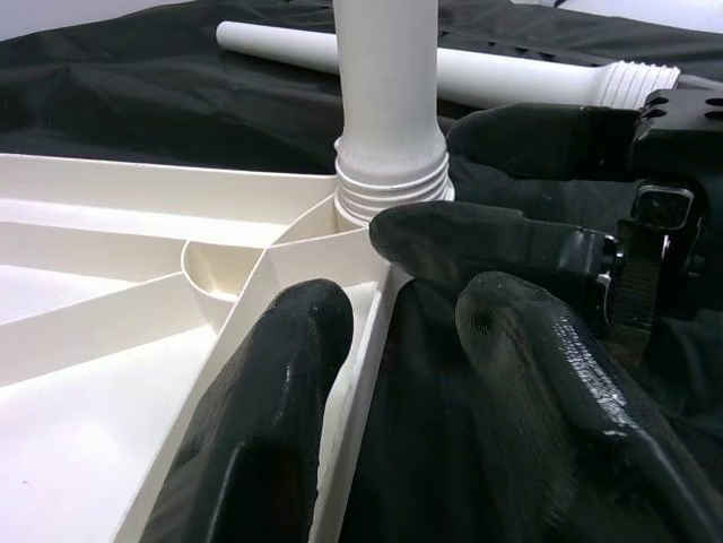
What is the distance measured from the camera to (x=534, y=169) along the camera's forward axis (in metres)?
0.181

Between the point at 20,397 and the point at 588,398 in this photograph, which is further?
the point at 20,397

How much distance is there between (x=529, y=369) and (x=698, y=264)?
8.7 centimetres

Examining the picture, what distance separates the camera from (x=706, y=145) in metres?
0.117

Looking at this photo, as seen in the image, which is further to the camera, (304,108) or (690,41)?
(690,41)

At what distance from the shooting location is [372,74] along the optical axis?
0.532 feet

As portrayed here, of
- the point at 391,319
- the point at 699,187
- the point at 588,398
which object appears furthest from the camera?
the point at 391,319

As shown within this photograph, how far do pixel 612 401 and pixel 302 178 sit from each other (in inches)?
7.19

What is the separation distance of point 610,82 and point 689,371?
0.170 metres

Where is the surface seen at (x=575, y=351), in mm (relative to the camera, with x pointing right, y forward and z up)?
(29, 64, -12)

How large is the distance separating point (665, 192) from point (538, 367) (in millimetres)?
80

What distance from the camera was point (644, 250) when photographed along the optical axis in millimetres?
117

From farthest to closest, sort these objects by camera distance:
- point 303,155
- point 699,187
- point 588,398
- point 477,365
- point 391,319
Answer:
point 303,155 → point 391,319 → point 699,187 → point 477,365 → point 588,398

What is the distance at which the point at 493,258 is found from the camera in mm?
117

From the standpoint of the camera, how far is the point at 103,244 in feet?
0.715

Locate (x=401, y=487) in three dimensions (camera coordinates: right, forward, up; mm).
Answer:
(12, 153, -73)

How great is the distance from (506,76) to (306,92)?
15.0 centimetres

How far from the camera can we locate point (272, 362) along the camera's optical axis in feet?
0.214

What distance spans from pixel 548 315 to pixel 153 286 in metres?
0.167

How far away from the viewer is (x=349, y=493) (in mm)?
153

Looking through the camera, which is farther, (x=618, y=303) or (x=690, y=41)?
(x=690, y=41)

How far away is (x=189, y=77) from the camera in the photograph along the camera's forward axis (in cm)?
38.0

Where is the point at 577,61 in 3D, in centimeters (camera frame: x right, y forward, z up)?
(18.4, 39.5, 17.8)
